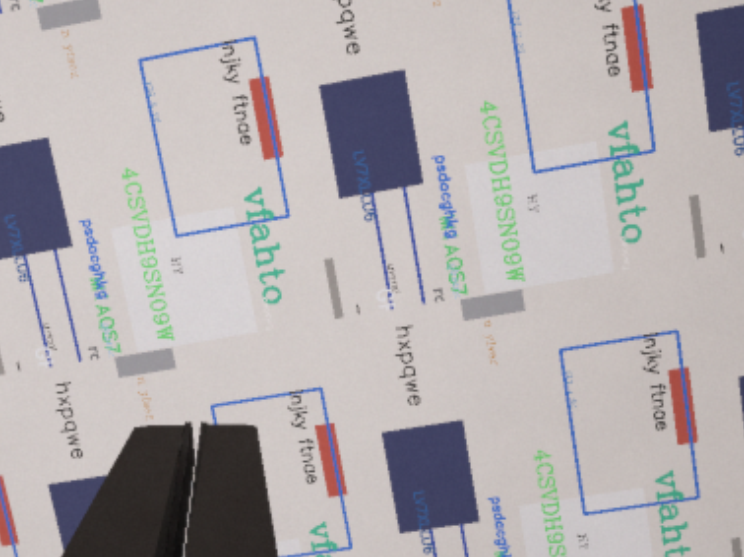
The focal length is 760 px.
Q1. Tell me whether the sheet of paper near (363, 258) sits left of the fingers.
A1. nope

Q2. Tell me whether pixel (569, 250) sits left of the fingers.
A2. nope

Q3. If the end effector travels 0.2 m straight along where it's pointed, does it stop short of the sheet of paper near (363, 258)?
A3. nope

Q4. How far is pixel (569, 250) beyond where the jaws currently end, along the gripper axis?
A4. 0.10 m

